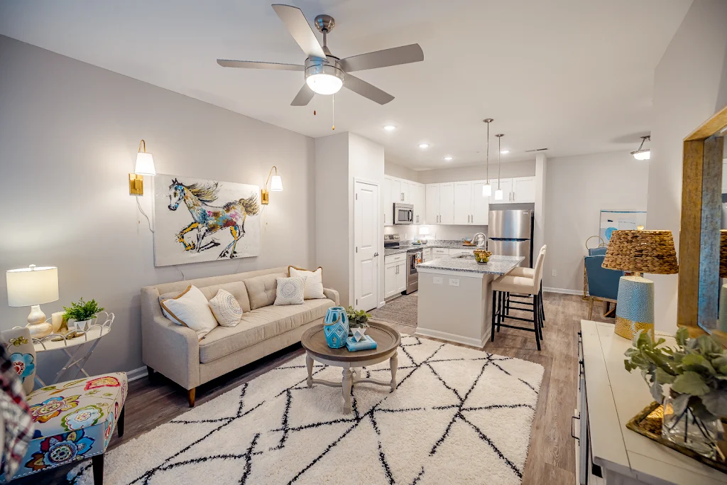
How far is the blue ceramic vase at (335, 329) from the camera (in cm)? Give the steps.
Endpoints: (334, 306), (337, 348)
Actual span ~ 31.7 cm
Span in pixels = sqrt((337 - 334)**2 + (348 - 306)**2) = 42 px
Focal length ~ 310 px
Depth = focal length * actual span / span in pixels = 310 * 31.7 / 42 = 234.0 cm
